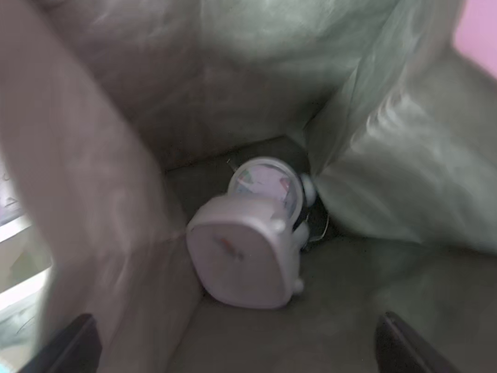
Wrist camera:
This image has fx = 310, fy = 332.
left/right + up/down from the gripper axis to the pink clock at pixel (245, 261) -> The sideways and vertical offset from the gripper's axis to the pink clock at pixel (245, 261) is 0.01 m right and 0.10 m down.
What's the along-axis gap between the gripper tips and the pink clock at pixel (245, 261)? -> Along where the gripper points, the separation between its tips and the pink clock at pixel (245, 261) is 0.13 m.
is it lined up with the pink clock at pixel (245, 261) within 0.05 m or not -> no
